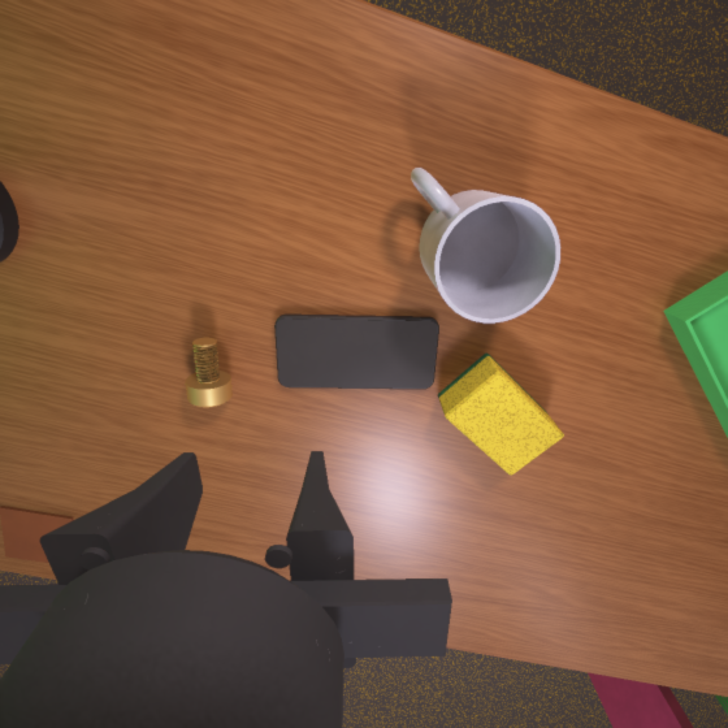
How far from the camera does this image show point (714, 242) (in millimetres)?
363

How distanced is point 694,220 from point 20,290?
1.829 feet

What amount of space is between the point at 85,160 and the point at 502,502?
48.9 centimetres

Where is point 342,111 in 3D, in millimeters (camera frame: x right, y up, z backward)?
(-16, 183, -319)

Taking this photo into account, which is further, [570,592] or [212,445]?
[570,592]

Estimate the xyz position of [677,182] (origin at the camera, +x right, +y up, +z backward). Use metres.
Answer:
(0.245, 0.141, -0.343)

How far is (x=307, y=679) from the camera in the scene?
68 millimetres

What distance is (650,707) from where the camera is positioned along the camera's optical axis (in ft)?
4.805

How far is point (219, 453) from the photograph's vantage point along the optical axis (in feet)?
1.442

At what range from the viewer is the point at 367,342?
385 millimetres

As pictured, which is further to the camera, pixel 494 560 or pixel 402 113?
pixel 494 560

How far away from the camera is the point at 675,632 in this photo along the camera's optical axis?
569mm

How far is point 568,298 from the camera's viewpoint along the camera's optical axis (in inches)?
14.98

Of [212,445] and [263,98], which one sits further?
[212,445]

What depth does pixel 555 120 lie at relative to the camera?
0.324 m

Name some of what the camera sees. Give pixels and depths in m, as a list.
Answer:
- sponge (498,415): 0.380 m
- mug (486,251): 0.358 m
- phone (356,351): 0.388 m
- tile (27,532): 0.473 m
- bolt (207,376): 0.375 m

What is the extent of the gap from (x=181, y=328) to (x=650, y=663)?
0.730 meters

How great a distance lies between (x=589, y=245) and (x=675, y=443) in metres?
0.237
